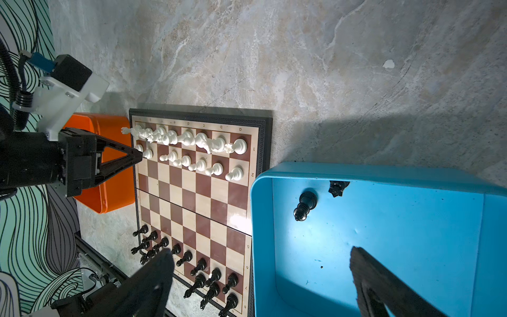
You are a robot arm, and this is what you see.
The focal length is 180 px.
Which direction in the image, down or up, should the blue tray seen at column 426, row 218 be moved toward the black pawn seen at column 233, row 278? Down.
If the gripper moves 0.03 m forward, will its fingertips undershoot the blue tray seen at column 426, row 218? Yes.
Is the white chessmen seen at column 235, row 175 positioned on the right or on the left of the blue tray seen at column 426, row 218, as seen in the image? Left.
